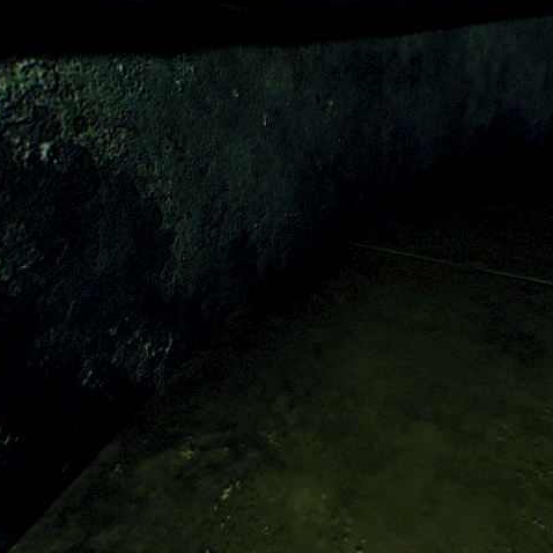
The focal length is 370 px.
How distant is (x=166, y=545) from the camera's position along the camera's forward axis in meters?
0.76

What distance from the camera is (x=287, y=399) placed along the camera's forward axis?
1.06m

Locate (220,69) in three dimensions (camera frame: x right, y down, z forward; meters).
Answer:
(-0.19, -0.69, 1.26)

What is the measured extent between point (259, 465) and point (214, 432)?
170 mm

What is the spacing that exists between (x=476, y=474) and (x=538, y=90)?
3502mm

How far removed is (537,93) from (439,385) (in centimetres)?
326

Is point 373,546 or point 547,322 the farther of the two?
point 547,322

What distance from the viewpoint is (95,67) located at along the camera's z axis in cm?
87

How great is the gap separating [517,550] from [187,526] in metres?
0.65

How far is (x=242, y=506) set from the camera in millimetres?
807

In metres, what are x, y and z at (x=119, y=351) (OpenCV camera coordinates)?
(-0.43, 0.20, 1.02)

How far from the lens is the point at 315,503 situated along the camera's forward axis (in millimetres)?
788

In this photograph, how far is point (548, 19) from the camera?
2.84 m

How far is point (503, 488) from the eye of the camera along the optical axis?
2.49 ft

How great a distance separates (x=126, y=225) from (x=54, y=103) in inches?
12.2

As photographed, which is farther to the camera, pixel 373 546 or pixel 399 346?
pixel 399 346

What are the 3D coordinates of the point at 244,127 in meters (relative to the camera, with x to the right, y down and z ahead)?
(-0.12, -0.56, 1.41)

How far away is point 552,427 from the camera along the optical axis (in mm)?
867

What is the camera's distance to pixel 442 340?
1.19 meters

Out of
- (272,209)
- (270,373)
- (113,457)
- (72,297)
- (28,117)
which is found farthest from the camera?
(272,209)

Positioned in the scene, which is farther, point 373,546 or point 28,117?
point 28,117

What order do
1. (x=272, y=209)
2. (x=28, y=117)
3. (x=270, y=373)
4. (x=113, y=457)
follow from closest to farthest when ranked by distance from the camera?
1. (x=28, y=117)
2. (x=113, y=457)
3. (x=270, y=373)
4. (x=272, y=209)

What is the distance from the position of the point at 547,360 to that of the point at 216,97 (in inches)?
51.9
